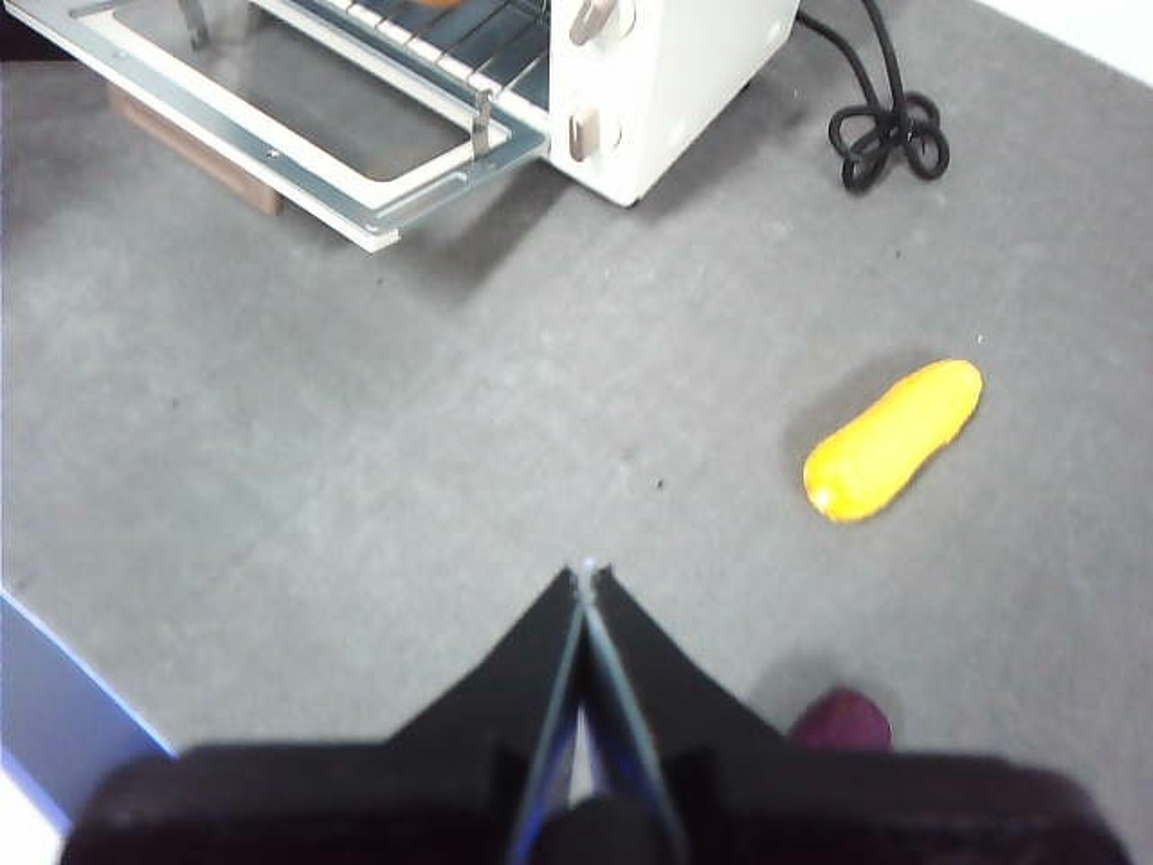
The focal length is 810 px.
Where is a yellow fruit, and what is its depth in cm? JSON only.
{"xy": [854, 473], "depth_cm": 42.4}
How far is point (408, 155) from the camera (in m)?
0.553
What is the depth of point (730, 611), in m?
0.427
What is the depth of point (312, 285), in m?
0.501
